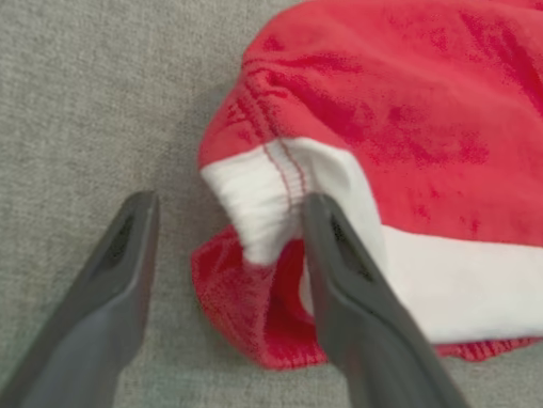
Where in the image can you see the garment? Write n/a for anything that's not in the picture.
<444, 93>
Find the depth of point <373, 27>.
about 146 mm
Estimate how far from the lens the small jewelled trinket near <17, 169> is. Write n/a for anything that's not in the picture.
n/a
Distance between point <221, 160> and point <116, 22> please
about 60 mm
